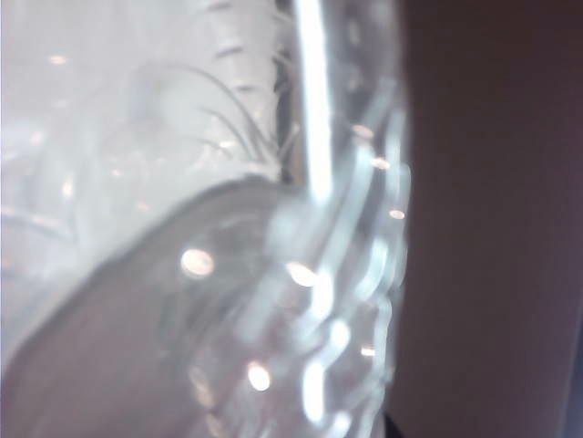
What is the depth value of the point at 435,144? (in cm) 46.5
